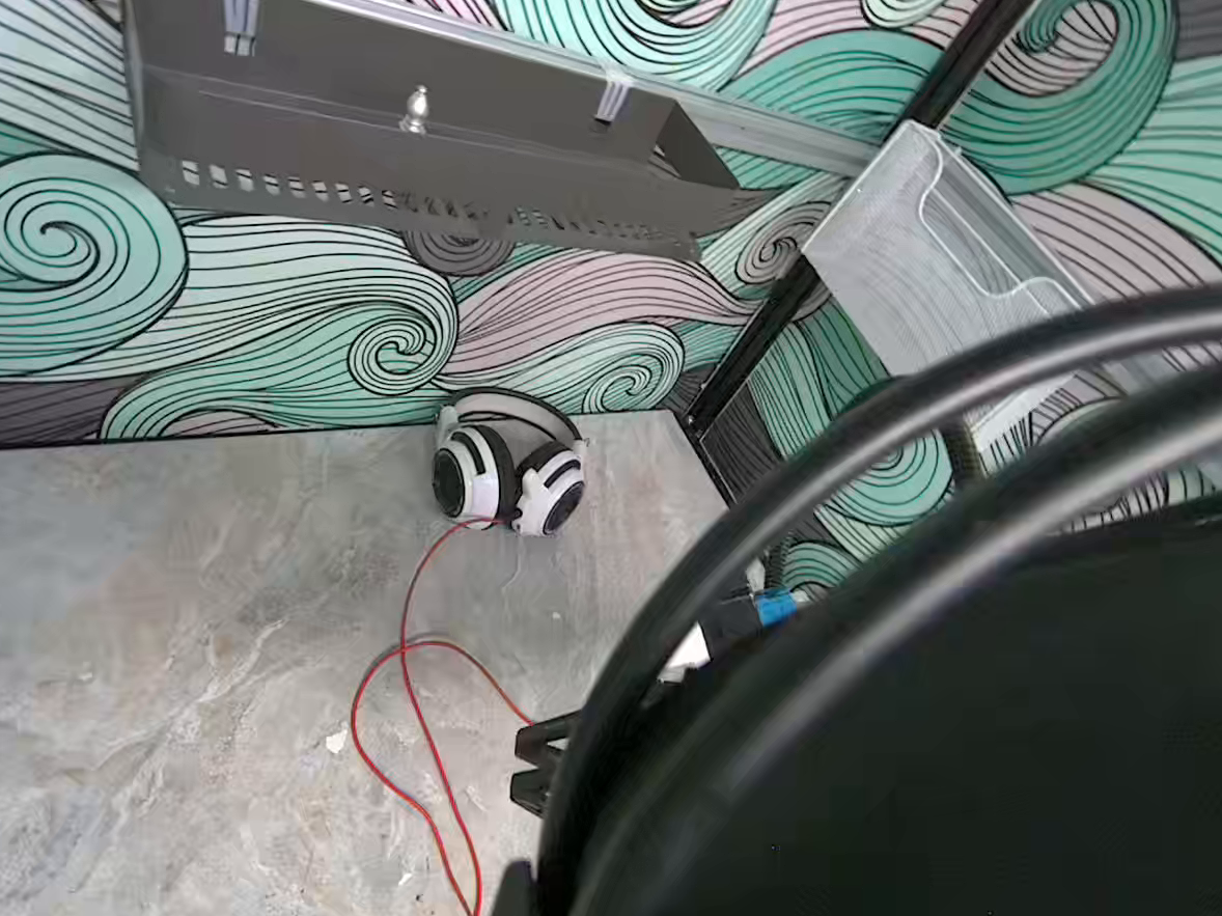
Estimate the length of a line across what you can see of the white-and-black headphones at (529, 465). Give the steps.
Actual size ≈ 15.2 cm
Edges: (439, 445), (584, 478)
Size in pixels = √((584 - 439)² + (478 - 445)²) = 149 px
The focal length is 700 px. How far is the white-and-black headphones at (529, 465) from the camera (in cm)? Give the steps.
Depth = focal length · actual size / size in pixels = 700 · 15.2 / 149 = 71.4 cm
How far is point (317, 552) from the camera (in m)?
0.663
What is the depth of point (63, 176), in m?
0.493
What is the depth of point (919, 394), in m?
0.070
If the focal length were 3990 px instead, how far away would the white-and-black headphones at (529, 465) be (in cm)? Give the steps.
Depth = focal length · actual size / size in pixels = 3990 · 15.2 / 149 = 407.0 cm
